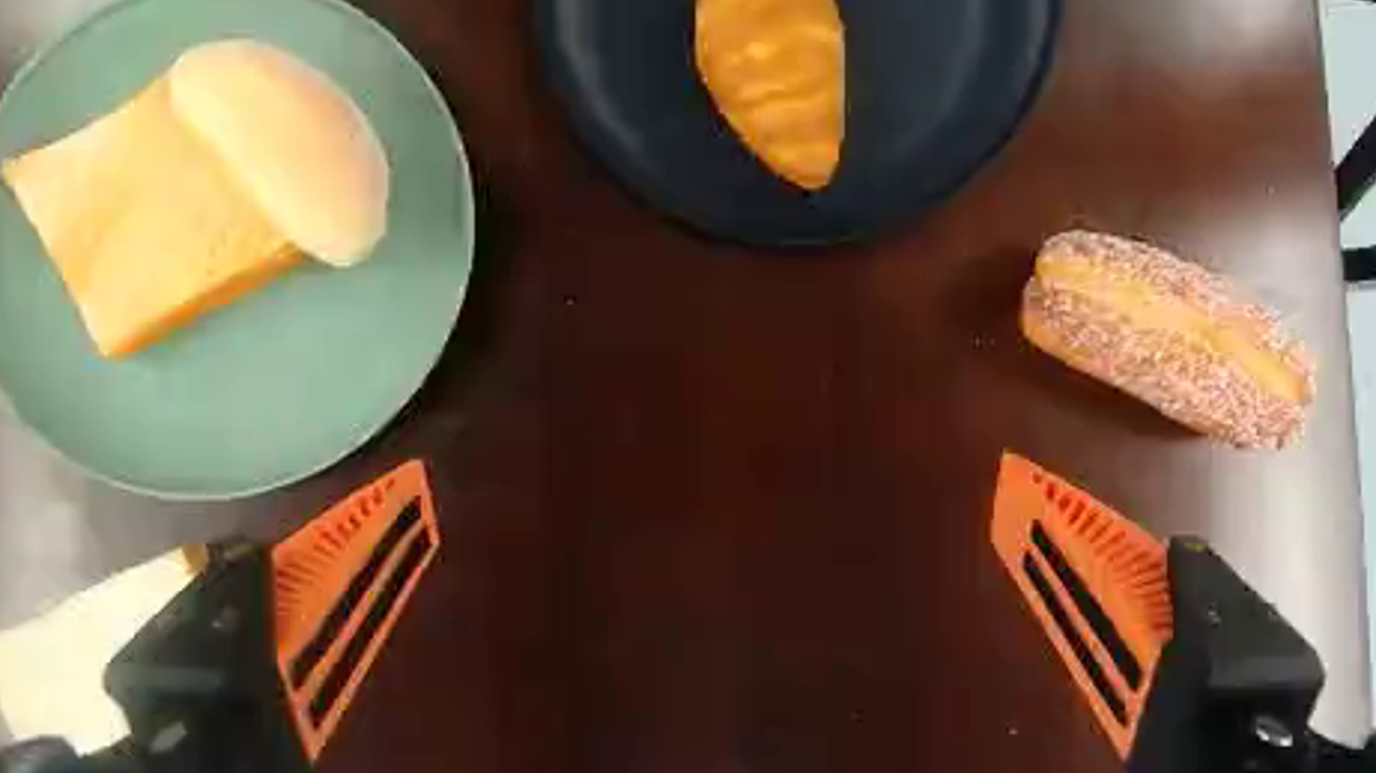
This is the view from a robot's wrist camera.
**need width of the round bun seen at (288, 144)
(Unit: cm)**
6 centimetres

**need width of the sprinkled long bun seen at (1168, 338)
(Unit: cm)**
6 centimetres

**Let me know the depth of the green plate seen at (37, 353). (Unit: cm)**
35 centimetres

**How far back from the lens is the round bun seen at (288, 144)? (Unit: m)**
0.31 metres

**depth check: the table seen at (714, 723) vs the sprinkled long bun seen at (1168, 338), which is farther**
the table

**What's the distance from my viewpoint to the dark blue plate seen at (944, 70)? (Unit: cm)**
36 centimetres

